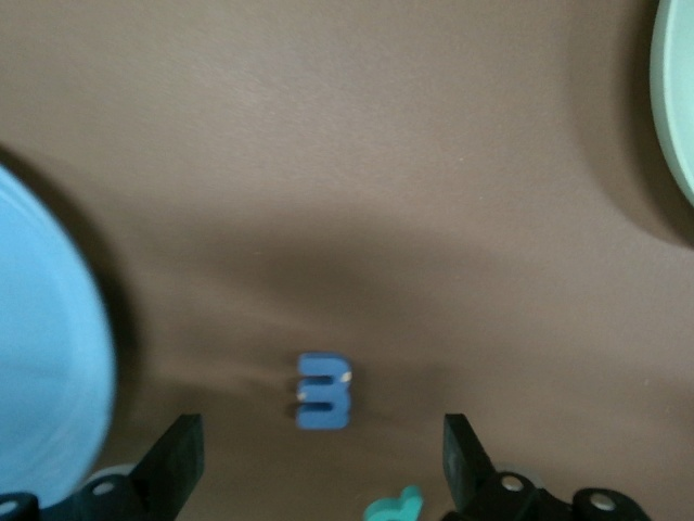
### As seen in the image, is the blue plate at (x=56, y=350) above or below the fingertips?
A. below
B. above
B

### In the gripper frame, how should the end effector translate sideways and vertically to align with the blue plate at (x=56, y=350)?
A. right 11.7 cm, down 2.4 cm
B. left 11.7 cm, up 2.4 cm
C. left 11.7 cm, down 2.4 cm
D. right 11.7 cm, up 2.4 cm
B

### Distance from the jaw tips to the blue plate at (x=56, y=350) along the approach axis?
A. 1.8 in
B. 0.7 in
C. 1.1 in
B

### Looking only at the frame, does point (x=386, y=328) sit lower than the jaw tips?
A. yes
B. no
B

